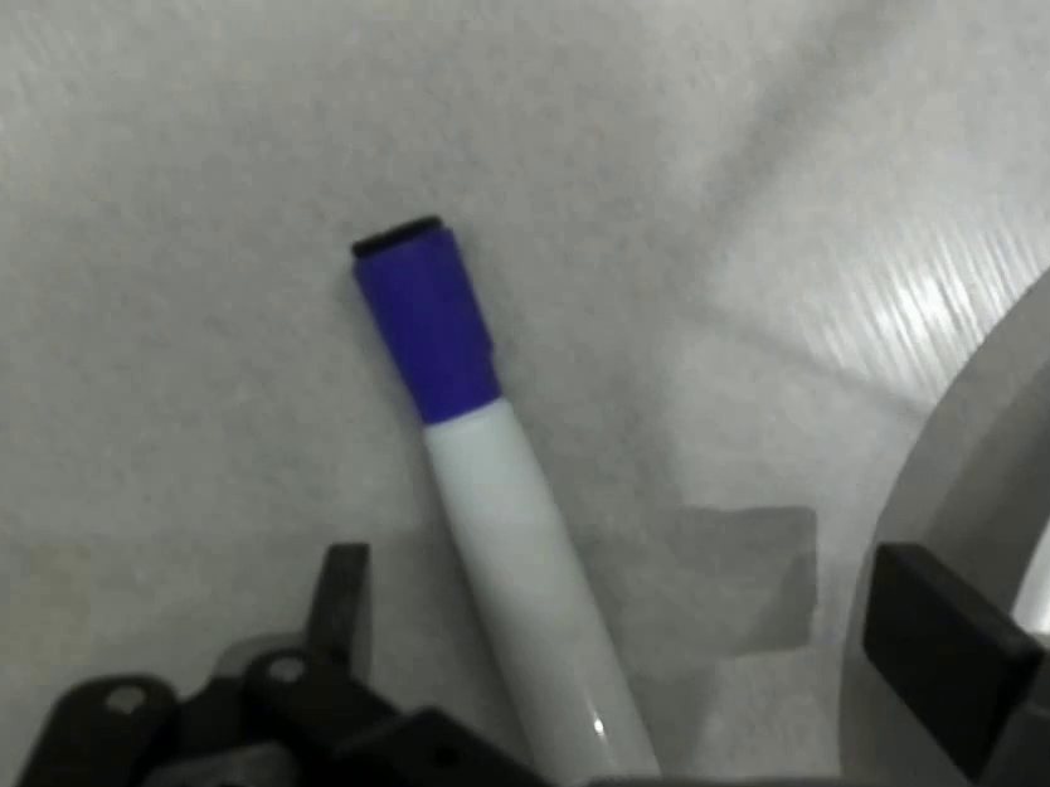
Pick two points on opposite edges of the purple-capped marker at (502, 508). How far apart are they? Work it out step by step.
Real size ≈ 1.9 cm
Opposite edges: (449, 529), (550, 491)
Size in the image = √((550 - 449)² + (529 - 491)²) = 108 px
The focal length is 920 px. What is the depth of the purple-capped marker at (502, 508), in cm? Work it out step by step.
Depth = focal length · real size / size in the image = 920 · 1.9 / 108 = 16.2 cm
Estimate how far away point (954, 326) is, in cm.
16.6
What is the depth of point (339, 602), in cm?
13.3
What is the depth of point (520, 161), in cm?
16.0
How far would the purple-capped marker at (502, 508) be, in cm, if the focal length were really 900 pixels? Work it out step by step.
Depth = focal length · real size / size in the image = 900 · 1.9 / 108 = 15.8 cm
